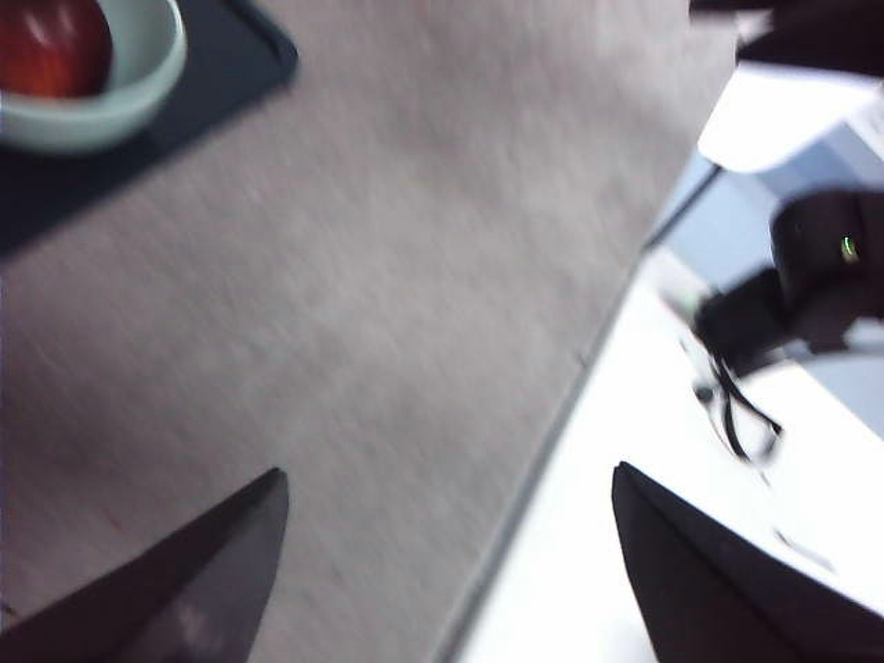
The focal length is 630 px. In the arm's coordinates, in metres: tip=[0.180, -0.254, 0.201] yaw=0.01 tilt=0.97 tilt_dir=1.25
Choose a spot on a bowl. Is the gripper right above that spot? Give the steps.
Bowl: at (148, 35)
Going straight down, the gripper lands at: (270, 608)
Gap right in the image ≈ -0.107 m
Gap up in the image ≈ 0.250 m
Image right, in the arm's axes = (cos(yaw), sin(yaw)) = (cos(0.01), sin(0.01)) = (1.000, 0.010)
Image up, in the arm's axes = (-sin(yaw), cos(yaw)) = (-0.010, 1.000)
Move = gap right × image right + gap up × image up = -0.107 × (1.000, 0.010) + 0.250 × (-0.010, 1.000) = (-0.110, 0.249) m
New position = tip + move = (0.180, -0.254) + (-0.110, 0.249) = (0.070, -0.005) m
Distance to move = √((-0.110)² + 0.249²) = 0.272 m
Lined up (within 0.02 m)? 0.272 ≥ 0.02, so no
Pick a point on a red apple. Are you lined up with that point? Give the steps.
Red apple: at (57, 47)
Going straight down, the gripper lands at: (270, 608)
Gap right in the image ≈ -0.136 m
Gap up in the image ≈ 0.214 m
Image right, in the arm's axes = (cos(yaw), sin(yaw)) = (cos(0.01), sin(0.01)) = (1.000, 0.010)
Image up, in the arm's axes = (-sin(yaw), cos(yaw)) = (-0.010, 1.000)
Move = gap right × image right + gap up × image up = -0.136 × (1.000, 0.010) + 0.214 × (-0.010, 1.000) = (-0.138, 0.213) m
New position = tip + move = (0.180, -0.254) + (-0.138, 0.213) = (0.042, -0.041) m
Distance to move = √((-0.138)² + 0.213²) = 0.254 m
Lined up (within 0.02 m)? 0.254 ≥ 0.02, so no
